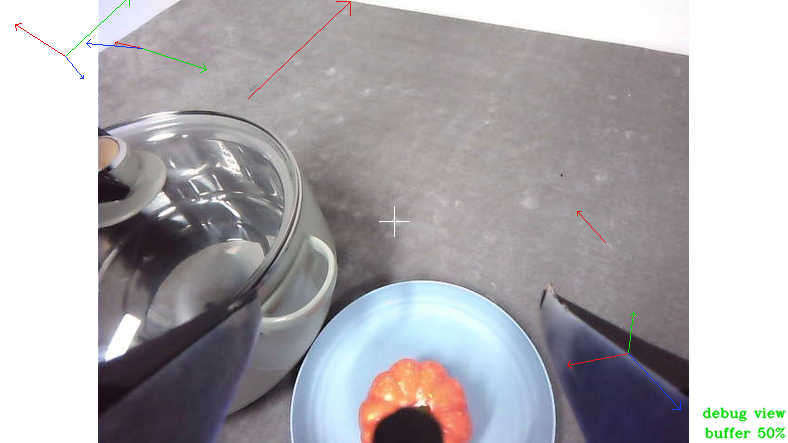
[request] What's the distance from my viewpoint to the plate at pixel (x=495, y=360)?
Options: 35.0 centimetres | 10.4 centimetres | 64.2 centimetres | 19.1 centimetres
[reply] 35.0 centimetres
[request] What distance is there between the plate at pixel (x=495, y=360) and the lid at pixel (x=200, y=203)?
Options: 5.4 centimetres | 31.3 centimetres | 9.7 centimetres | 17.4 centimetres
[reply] 31.3 centimetres
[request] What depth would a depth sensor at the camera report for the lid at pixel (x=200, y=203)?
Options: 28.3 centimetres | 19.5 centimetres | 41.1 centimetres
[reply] 41.1 centimetres
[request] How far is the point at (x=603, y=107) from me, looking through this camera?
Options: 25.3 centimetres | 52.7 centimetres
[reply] 52.7 centimetres
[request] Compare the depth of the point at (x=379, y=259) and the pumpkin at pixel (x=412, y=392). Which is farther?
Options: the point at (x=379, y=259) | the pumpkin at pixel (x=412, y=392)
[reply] the point at (x=379, y=259)
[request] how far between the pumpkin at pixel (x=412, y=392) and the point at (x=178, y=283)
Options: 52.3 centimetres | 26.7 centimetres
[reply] 26.7 centimetres
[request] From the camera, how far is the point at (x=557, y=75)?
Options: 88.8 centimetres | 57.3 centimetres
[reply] 57.3 centimetres
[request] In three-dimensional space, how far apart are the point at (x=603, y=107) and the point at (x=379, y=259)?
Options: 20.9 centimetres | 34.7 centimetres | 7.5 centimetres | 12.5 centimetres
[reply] 34.7 centimetres
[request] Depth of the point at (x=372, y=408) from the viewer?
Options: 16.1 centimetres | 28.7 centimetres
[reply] 28.7 centimetres
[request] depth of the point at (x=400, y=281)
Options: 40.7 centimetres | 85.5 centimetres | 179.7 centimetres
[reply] 40.7 centimetres
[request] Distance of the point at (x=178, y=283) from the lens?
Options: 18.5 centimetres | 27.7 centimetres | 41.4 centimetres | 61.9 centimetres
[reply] 41.4 centimetres
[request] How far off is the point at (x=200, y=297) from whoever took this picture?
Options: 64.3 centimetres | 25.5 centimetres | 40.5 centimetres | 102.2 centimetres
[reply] 40.5 centimetres
